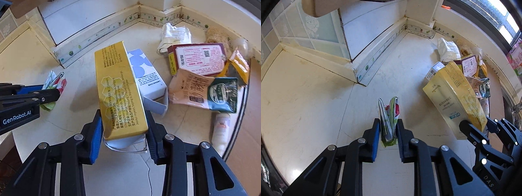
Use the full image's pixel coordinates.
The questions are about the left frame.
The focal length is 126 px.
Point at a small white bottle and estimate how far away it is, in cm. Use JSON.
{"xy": [220, 129], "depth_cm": 12.1}
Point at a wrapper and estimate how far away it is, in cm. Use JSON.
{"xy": [53, 84], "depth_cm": 17.5}
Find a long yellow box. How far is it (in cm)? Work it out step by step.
Position in the image: (120, 90)
Opposite edges: (98, 99), (139, 90)
Size in the image = √((139 - 98)² + (99 - 90)²) = 42 px
Actual size ≈ 3.9 cm
Depth = focal length × actual size / size in the image = 126 × 3.9 / 42 = 11.7 cm
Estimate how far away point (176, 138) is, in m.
0.07
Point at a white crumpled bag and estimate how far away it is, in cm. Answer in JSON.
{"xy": [174, 38], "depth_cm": 19.7}
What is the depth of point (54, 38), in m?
0.22
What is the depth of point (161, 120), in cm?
16.2
